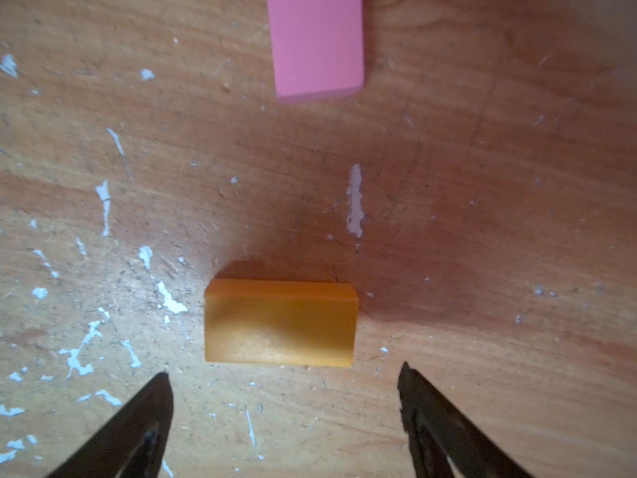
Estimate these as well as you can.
**Which is more close to camera, the pink block at <317, 45> or the table at <532, 165>?**
The closer one is the pink block.

**What distance is the orange block at <280, 322> from the camera at?**
Maybe 10.6 centimetres.

**Compute the depth of the spot at <487, 358> in camera coordinates.**
It's roughly 14.3 centimetres from the lens.

